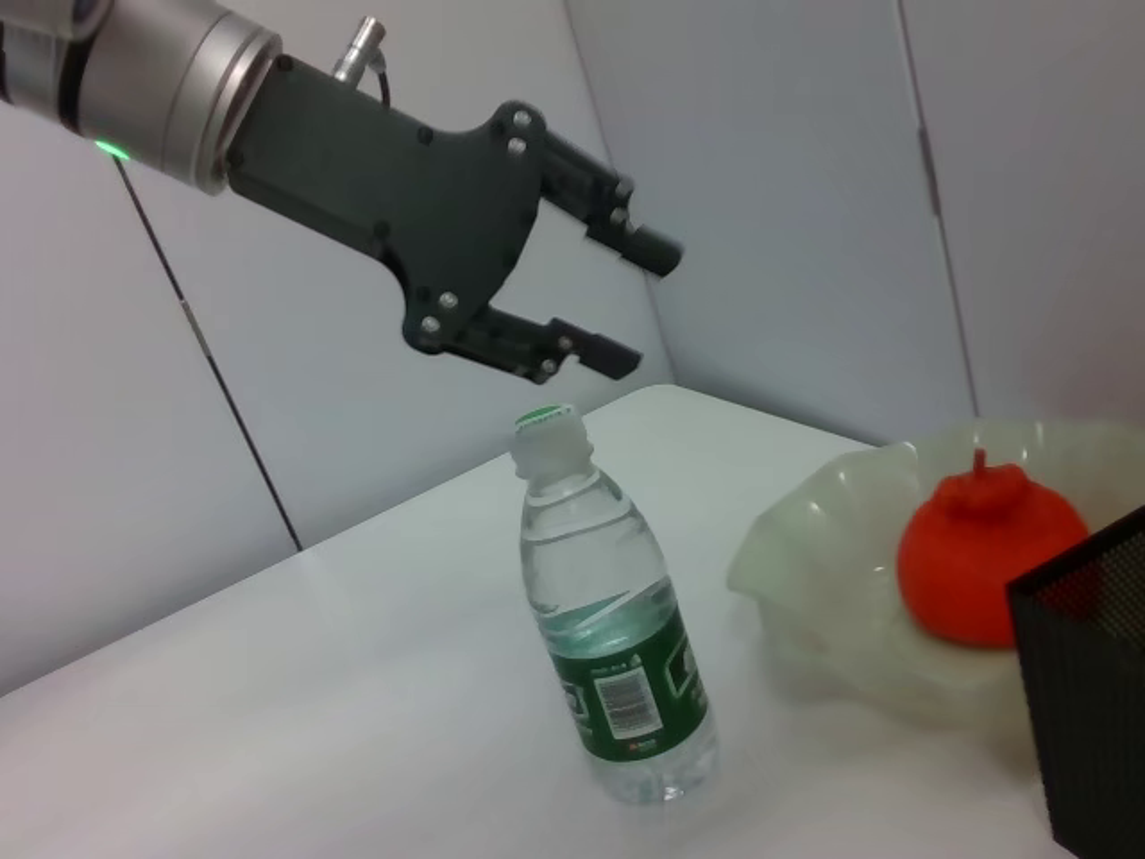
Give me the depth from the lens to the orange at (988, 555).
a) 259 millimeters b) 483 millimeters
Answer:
b)
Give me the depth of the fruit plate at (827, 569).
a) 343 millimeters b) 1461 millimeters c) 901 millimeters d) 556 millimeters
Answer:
d)
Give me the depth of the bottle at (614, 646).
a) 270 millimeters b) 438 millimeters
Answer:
b)
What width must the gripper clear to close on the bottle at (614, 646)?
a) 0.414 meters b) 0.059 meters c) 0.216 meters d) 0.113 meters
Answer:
b)
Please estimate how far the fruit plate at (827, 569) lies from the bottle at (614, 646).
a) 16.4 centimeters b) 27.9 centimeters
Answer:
a)
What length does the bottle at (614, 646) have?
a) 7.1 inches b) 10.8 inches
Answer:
a)
